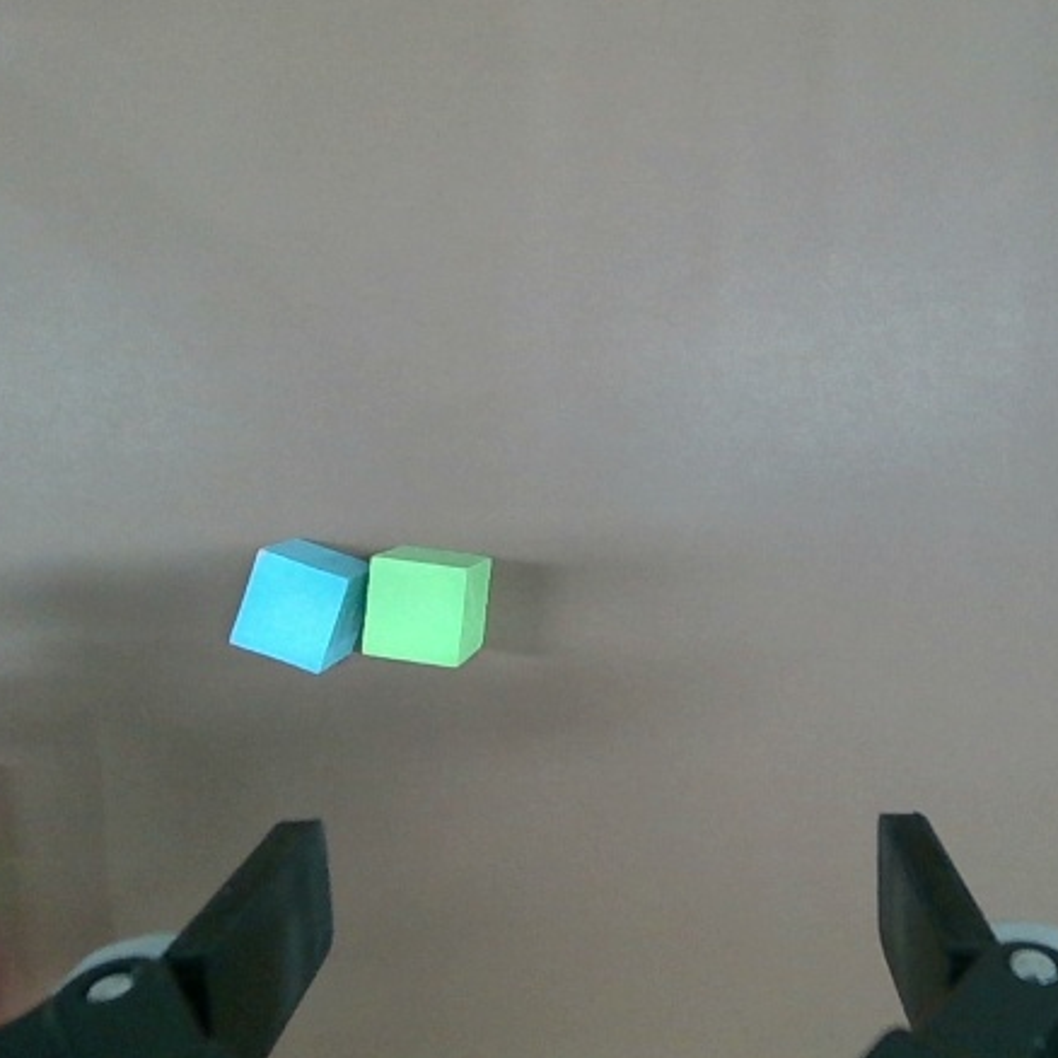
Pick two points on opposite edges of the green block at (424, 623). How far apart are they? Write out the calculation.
Real size ≈ 6.8 cm
Edge pixels: (420, 663), (432, 550)
Size in the image = √((432 - 420)² + (663 - 550)²) = 114 px
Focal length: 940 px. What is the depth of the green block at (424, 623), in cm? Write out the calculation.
Depth = focal length × real size / size in the image = 940 × 6.8 / 114 = 56.1 cm
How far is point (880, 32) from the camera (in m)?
0.59
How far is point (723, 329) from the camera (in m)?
0.60
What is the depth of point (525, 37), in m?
0.60
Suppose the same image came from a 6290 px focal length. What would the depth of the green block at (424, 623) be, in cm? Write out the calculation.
Depth = focal length × real size / size in the image = 6290 × 6.8 / 114 = 375.2 cm
